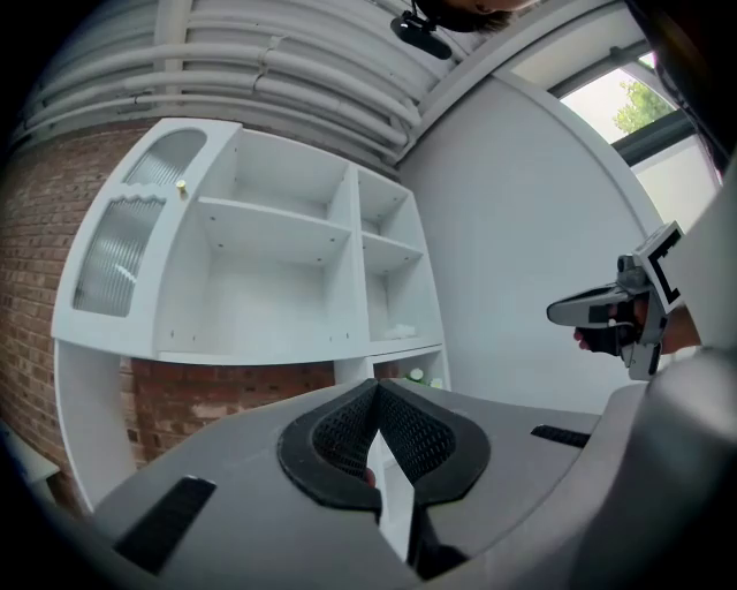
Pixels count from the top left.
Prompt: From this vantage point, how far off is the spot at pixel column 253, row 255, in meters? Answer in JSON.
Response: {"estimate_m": 0.492}

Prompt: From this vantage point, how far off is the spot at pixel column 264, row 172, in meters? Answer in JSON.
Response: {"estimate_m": 0.499}

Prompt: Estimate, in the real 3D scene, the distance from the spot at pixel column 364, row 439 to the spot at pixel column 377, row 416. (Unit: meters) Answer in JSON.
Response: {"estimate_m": 0.017}

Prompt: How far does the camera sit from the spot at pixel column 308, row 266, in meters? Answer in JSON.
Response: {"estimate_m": 0.607}

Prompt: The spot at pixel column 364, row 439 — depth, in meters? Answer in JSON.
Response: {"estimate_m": 0.088}

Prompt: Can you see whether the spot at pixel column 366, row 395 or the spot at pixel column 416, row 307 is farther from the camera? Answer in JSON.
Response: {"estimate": "spot at pixel column 416, row 307"}

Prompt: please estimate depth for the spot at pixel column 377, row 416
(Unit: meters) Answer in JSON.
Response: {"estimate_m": 0.099}

